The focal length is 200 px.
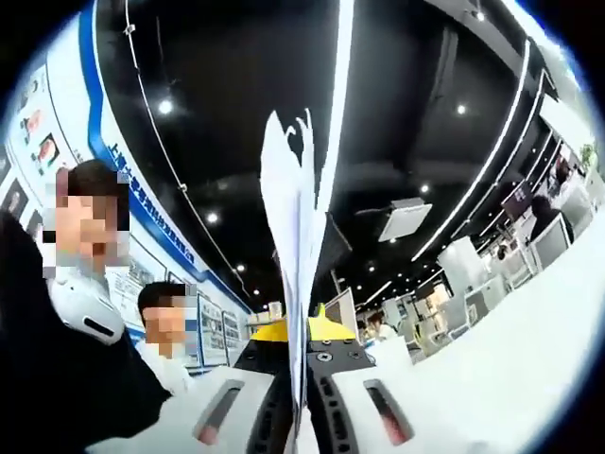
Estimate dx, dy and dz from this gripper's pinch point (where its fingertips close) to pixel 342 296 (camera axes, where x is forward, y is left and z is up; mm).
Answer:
(714, -166, -243)

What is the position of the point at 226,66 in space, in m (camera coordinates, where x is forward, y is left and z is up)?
(1.232, 0.684, 1.457)

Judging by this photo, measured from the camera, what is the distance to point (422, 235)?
437.1 centimetres

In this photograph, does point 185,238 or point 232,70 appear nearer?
point 232,70

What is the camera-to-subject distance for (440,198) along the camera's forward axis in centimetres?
340.4

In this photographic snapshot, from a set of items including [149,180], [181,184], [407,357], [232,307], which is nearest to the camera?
[407,357]

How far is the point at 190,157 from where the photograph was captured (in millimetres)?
1871

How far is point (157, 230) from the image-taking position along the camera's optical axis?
170.2cm

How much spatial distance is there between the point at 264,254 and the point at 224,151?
2228mm

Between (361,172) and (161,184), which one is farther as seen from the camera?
(361,172)

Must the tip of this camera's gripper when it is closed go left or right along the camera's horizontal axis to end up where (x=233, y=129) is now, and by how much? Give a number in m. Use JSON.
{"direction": "left", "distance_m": 0.735}

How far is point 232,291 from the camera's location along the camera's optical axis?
4.261 m

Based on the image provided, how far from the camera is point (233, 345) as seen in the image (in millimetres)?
3274

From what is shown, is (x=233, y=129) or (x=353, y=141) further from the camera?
(x=353, y=141)

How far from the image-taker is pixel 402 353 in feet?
4.983

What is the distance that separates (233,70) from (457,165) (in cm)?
377.0

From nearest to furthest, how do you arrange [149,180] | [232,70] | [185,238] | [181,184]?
[232,70] < [149,180] < [181,184] < [185,238]

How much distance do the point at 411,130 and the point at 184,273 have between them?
3.565m

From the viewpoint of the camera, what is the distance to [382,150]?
2.418m

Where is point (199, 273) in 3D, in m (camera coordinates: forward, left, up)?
(2.713, 1.578, -0.677)

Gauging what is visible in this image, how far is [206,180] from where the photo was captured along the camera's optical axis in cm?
218.9

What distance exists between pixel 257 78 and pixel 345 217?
2547mm

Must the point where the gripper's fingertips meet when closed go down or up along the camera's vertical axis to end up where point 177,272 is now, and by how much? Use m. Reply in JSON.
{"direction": "down", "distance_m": 0.462}

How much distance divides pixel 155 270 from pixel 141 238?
34.9 cm

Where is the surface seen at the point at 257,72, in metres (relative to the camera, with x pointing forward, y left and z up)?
(1.366, 0.414, 1.439)

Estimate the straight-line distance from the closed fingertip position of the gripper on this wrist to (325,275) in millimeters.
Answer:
804

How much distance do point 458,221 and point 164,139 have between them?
21.063ft
